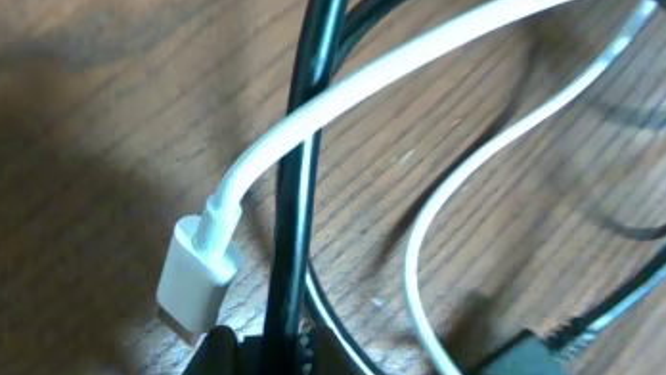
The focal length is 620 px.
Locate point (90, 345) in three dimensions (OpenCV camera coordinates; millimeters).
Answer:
(-44, 29, 112)

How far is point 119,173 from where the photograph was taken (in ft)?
0.378

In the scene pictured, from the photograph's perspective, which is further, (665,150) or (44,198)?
(665,150)

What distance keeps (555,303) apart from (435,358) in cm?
4.1

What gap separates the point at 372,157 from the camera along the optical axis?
0.141 meters

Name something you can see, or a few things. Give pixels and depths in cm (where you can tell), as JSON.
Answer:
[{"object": "white plug", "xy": [196, 272], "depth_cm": 10.0}, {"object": "black cable", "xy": [297, 213]}]

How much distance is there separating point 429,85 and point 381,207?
0.032 m

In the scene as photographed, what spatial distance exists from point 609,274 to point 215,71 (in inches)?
4.60

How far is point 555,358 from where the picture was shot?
0.527 feet

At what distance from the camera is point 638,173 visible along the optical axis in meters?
0.179

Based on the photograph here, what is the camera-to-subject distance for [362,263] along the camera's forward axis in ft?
0.455

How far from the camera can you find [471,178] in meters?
0.153

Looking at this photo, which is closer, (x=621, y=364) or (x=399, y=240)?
(x=399, y=240)

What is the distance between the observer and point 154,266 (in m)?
0.118

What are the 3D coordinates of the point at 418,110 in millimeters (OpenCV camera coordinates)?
(19, -18, 147)

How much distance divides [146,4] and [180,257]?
0.052 metres

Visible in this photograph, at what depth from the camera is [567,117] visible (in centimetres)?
16.8

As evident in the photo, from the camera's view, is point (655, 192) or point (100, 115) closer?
point (100, 115)
